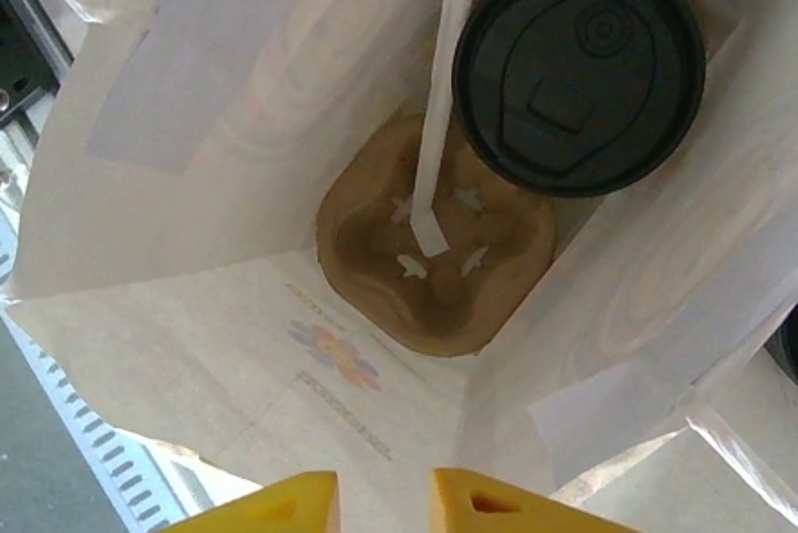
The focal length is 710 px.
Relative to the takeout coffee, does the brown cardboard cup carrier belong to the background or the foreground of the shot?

the background

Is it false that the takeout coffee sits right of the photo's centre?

no

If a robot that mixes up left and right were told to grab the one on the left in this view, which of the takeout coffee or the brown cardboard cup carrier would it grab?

the takeout coffee

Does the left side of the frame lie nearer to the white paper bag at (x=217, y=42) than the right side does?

yes

